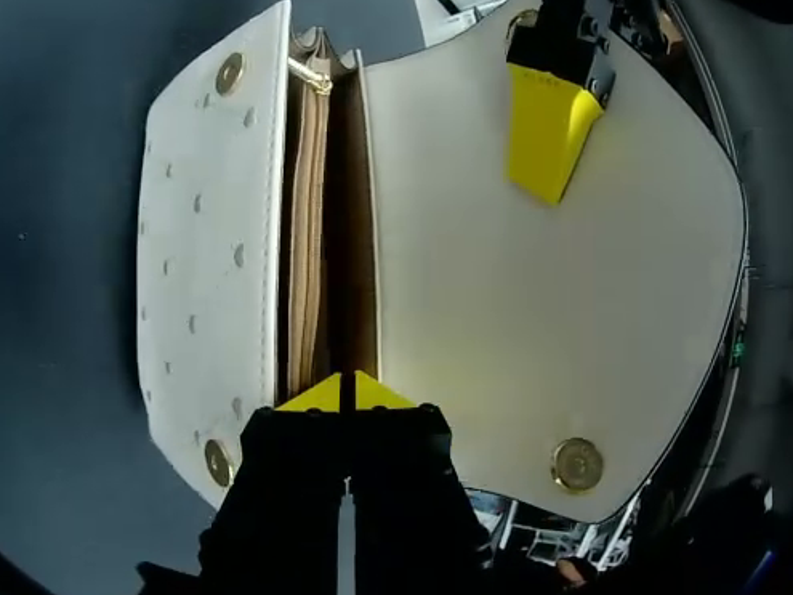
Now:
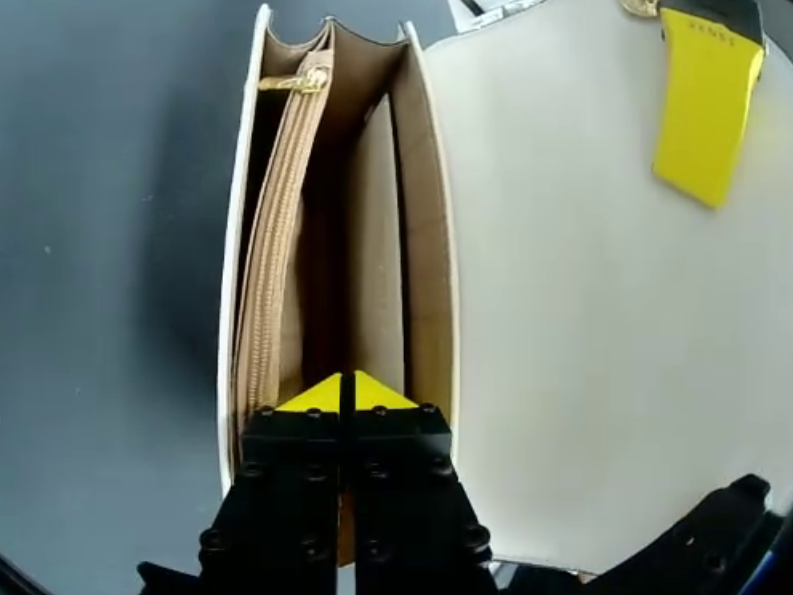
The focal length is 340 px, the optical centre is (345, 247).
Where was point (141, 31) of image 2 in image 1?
[117, 34]
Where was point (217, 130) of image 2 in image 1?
hidden
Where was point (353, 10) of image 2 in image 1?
[326, 12]
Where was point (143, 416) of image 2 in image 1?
[118, 405]
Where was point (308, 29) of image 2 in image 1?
hidden
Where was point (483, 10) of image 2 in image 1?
[458, 9]
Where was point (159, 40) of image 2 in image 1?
[133, 44]
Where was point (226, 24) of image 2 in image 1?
[197, 28]
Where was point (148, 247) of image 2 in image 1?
[120, 243]
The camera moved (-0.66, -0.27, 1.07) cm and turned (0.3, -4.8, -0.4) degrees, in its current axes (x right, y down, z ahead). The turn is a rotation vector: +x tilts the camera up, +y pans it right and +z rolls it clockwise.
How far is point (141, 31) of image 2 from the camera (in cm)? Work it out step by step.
Same point in image 1: (117, 34)
Lens distortion: too large to triangulate
Estimated depth ≈ 15.7 cm
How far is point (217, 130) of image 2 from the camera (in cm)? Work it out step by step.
Same point in image 1: hidden, so can't triangulate
Estimated depth ≈ 19.8 cm
